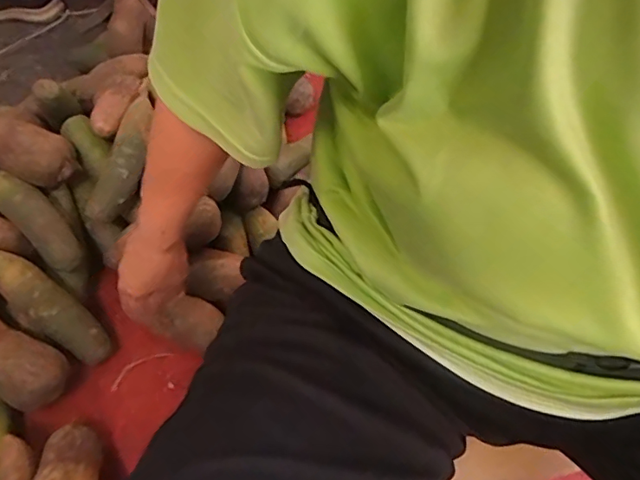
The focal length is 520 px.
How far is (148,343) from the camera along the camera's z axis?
2.251ft

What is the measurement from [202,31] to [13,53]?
992mm

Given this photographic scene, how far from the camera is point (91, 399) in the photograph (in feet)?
2.106

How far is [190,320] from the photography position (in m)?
0.644

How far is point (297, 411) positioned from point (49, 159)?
51.9cm

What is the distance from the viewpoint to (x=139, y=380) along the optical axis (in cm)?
65.8

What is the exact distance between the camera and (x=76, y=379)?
2.134ft

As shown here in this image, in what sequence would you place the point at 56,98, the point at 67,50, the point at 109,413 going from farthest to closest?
the point at 67,50 > the point at 56,98 > the point at 109,413

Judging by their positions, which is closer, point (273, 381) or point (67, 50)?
point (273, 381)

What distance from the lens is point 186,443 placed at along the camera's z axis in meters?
0.292

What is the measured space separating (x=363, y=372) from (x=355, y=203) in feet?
0.353

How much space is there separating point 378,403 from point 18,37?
46.46 inches

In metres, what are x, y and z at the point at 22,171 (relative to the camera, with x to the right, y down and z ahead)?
(-0.391, -0.089, 0.638)

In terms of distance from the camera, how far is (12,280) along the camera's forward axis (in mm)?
609

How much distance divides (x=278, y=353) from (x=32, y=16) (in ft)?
3.837

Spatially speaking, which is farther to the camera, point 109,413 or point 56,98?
point 56,98

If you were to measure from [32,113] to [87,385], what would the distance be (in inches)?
17.17

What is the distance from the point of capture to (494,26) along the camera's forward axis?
182 mm

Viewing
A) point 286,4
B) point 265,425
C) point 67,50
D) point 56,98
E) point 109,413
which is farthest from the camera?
point 67,50

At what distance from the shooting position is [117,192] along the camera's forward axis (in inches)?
25.94

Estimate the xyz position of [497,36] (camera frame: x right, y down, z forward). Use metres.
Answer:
(0.062, -0.072, 0.184)

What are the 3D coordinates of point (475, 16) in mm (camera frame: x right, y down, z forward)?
(53, -77, 180)
